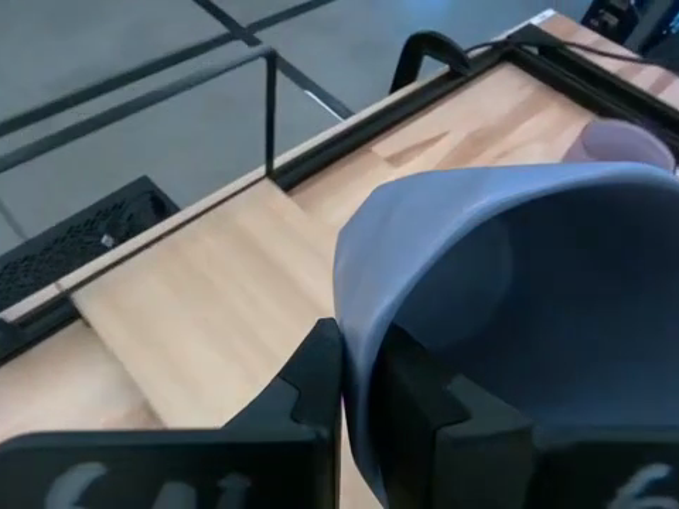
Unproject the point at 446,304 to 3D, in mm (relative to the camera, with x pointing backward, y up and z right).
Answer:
(-163, -18, 37)

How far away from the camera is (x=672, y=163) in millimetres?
450

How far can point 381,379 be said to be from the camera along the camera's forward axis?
8.1cm

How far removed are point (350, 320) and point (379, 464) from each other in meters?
0.028

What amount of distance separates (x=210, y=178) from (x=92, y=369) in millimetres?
1337

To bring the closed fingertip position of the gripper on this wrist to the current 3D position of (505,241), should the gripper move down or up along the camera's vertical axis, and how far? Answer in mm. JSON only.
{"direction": "up", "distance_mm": 25}

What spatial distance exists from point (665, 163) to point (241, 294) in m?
0.410

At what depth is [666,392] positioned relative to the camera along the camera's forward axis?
130 millimetres

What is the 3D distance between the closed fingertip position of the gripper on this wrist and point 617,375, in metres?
0.087

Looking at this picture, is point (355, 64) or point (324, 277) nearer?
point (324, 277)

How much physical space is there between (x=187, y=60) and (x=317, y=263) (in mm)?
1915

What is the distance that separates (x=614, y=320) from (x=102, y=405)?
1.140 feet

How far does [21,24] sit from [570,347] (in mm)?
2580

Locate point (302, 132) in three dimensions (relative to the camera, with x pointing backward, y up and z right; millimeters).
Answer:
(-1828, 488, -152)

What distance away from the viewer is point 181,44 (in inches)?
80.13

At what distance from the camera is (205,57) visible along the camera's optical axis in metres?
2.014

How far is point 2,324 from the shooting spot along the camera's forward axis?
337 millimetres

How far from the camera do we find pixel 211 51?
2040 millimetres

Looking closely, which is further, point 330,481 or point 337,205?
point 337,205

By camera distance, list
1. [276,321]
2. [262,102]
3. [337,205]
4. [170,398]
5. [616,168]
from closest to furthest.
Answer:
[616,168], [170,398], [276,321], [337,205], [262,102]

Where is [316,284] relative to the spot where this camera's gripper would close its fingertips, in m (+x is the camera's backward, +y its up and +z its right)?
(-0.277, -0.006, -0.023)

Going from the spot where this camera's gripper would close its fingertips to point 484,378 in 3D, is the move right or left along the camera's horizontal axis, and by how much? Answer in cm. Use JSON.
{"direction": "right", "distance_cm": 4.6}

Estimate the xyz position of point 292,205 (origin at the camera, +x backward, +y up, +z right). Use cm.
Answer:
(-43.1, 4.6, -4.5)

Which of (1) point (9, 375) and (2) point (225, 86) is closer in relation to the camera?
(1) point (9, 375)

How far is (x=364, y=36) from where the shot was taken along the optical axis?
229.7cm

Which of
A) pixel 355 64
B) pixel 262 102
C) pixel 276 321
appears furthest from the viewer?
pixel 355 64

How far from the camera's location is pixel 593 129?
0.464 m
